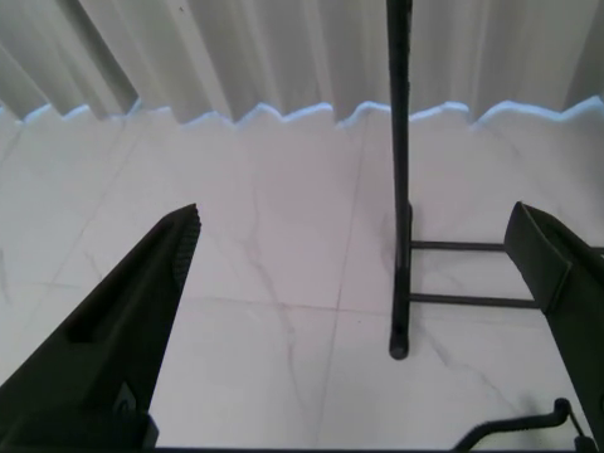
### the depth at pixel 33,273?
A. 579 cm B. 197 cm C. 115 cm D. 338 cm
C

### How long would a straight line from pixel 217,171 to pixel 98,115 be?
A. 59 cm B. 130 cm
A

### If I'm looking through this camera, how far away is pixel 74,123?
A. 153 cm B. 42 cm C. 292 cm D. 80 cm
A

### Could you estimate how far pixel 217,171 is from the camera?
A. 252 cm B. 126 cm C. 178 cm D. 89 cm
B

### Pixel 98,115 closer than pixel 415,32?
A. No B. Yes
A

